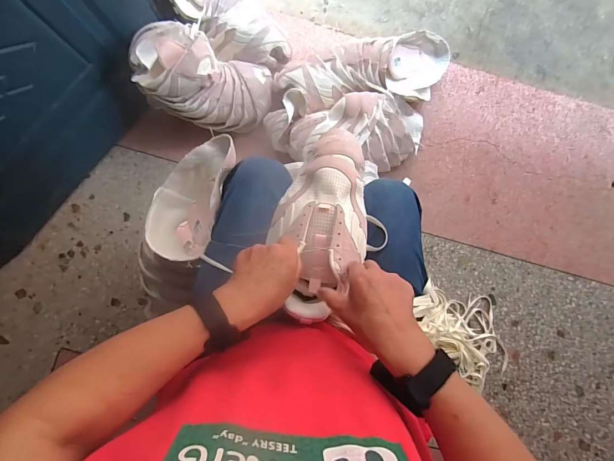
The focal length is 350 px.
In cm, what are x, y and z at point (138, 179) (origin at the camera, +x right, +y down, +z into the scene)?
(-45.2, -13.8, 96.3)

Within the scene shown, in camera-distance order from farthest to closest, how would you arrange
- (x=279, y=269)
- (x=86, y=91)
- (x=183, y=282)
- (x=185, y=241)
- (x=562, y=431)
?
(x=562, y=431)
(x=86, y=91)
(x=185, y=241)
(x=183, y=282)
(x=279, y=269)

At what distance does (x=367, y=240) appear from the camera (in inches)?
20.44

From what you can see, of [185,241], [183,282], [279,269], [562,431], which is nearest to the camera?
[279,269]

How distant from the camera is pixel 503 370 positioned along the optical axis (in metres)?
0.944

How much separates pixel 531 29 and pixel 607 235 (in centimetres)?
72.2

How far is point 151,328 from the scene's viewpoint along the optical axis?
13.41 inches

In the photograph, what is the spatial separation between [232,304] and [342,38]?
94.9 centimetres

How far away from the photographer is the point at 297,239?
1.494 ft

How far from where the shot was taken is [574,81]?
1115mm

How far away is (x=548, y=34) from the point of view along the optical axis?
3.796 feet

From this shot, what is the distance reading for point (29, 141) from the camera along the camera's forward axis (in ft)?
2.432

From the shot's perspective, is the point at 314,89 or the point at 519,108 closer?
the point at 314,89

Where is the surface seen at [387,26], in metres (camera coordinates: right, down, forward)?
(0.253, -0.631, 1.075)

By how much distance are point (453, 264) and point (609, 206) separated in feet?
1.752

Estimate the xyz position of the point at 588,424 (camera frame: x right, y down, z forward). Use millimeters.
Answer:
(808, 557, 968)

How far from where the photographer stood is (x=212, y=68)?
83.1cm

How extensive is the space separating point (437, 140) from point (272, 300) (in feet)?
2.645

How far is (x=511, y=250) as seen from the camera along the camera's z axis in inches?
38.34

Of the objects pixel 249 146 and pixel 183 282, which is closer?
pixel 183 282

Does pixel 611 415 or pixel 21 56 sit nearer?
pixel 21 56

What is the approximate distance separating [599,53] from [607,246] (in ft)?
2.271

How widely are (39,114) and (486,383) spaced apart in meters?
1.233
